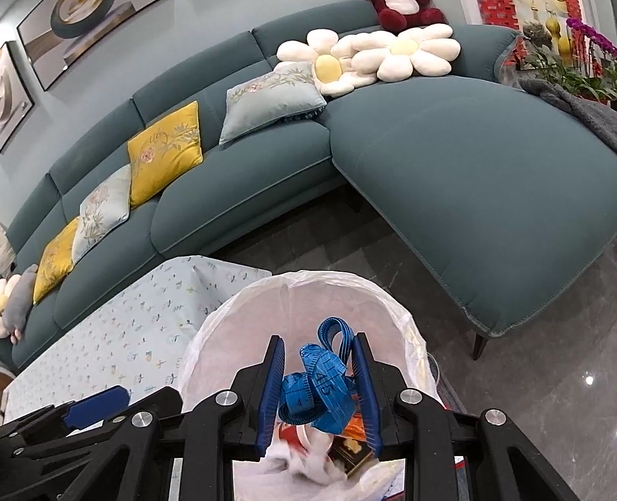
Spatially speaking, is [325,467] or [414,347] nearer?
[414,347]

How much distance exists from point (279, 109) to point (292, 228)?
49.7cm

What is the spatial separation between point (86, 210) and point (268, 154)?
0.94m

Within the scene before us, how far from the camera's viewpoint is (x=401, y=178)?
1.707 ft

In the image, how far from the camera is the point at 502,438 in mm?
48

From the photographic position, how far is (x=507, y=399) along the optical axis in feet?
1.54

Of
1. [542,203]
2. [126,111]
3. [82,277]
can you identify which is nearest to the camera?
[542,203]

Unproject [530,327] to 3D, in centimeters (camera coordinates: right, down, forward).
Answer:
(57.9, 18.9, 55.3)

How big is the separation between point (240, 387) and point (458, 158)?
543 millimetres

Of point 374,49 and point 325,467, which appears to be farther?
point 374,49

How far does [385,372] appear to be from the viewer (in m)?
0.09

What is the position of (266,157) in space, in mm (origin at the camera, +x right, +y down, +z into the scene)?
(-136, -300, 880)

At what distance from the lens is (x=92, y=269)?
2.930 feet

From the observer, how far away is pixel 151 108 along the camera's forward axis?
1.19 m

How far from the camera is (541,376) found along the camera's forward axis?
0.46 meters

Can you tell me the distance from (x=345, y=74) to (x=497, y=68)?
0.69 m

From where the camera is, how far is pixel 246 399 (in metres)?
0.08

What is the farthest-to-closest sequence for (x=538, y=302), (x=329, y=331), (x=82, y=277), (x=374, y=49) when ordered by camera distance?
(x=374, y=49), (x=82, y=277), (x=538, y=302), (x=329, y=331)

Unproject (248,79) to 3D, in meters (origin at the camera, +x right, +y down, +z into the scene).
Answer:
(-0.299, -0.844, 1.200)

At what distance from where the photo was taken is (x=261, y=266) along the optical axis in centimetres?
110.5

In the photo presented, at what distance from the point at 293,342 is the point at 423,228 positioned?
286 millimetres

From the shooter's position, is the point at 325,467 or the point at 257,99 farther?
the point at 257,99

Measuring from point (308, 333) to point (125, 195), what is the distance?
3.740 ft
